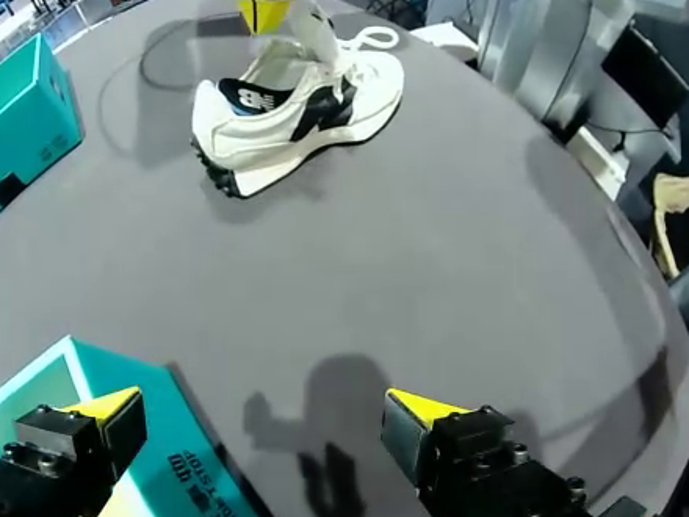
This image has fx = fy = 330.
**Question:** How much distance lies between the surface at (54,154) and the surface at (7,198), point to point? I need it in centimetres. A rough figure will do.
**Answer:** 11 cm

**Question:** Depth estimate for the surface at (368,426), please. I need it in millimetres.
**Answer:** 254 mm

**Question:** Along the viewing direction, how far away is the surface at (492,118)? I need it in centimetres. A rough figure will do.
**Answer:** 43 cm

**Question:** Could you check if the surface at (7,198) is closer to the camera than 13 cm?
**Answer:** no

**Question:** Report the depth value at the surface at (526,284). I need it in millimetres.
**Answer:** 321 mm

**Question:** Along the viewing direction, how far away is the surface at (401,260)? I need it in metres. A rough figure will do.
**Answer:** 0.32 m

